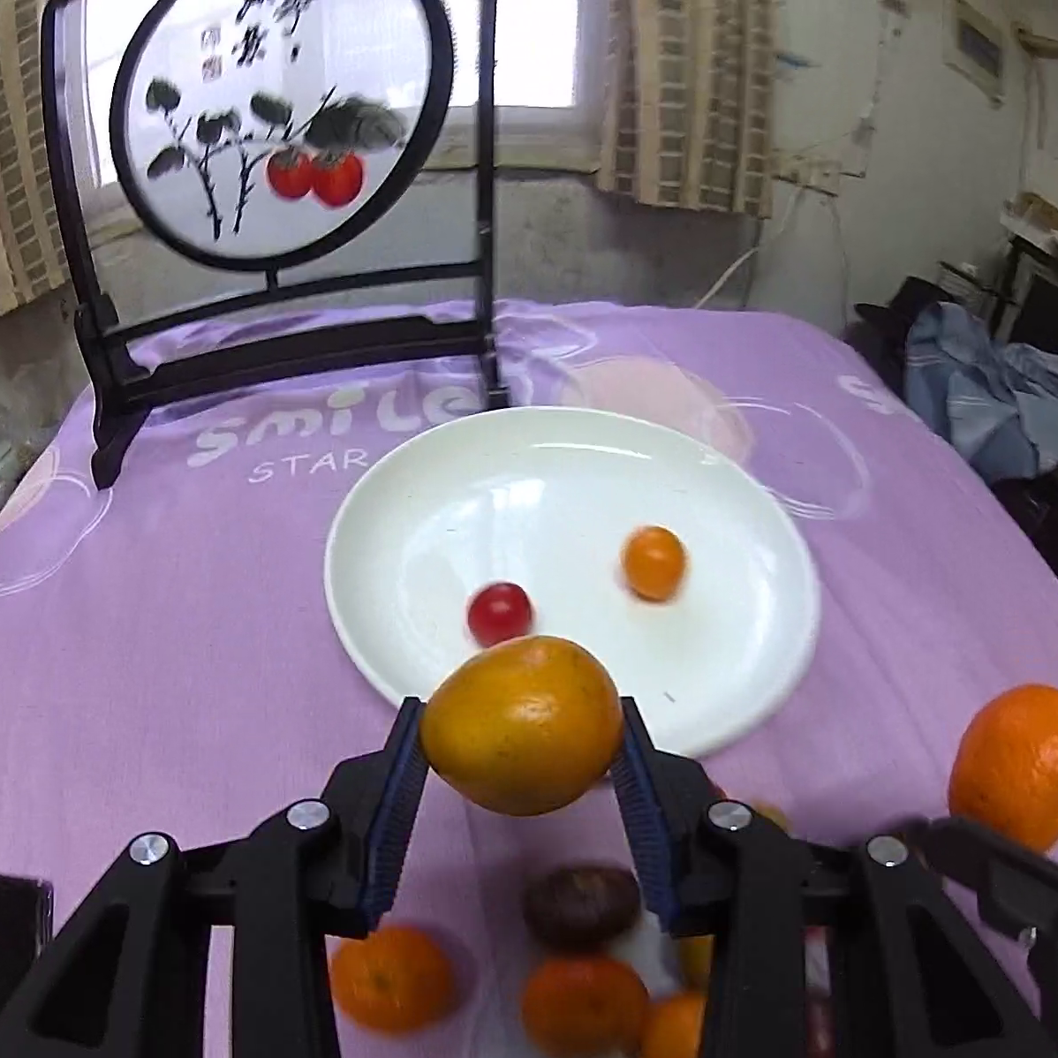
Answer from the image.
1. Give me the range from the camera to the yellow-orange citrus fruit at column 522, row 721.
about 94 millimetres
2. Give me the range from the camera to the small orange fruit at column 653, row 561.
about 267 millimetres
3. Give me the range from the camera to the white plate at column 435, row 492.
about 327 millimetres
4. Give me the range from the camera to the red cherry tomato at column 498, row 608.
about 244 millimetres
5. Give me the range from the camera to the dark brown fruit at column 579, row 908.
about 160 millimetres
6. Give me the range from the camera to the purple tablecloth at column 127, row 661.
about 246 millimetres
